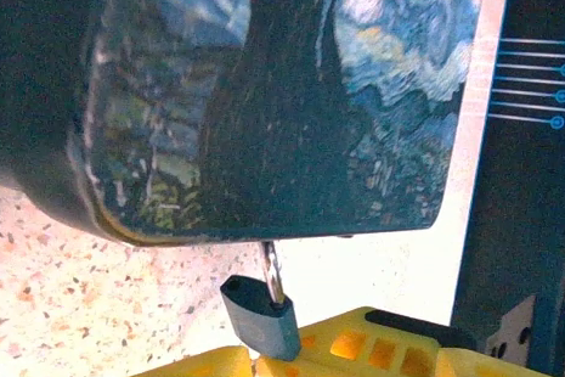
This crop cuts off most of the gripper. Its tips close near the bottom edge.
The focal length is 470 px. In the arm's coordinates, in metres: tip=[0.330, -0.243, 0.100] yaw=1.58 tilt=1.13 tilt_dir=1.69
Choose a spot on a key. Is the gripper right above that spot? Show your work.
Key: at (261, 314)
Where the gripper would land: (52, 269)
Error right in the image: about 0.029 m
Error up in the image: about -0.017 m
Image right, in the arm's axes = (cos(yaw), sin(yaw)) = (cos(1.58), sin(1.58)) = (-0.009, 1.000)
Image up, in the arm's axes = (-sin(yaw), cos(yaw)) = (-1.000, -0.009)
Move = error right * image right + error up * image up = 0.029 * (-0.009, 1.000) + (-0.017) * (-1.000, -0.009) = (0.017, 0.029) m
Target = tip + move = (0.330, -0.243) + (0.017, 0.029) = (0.347, -0.214) m
Distance to move = sqrt(0.017^2 + 0.029^2) = 0.034 m
Lined up (within 0.02 m)? 0.034 >= 0.02, so no
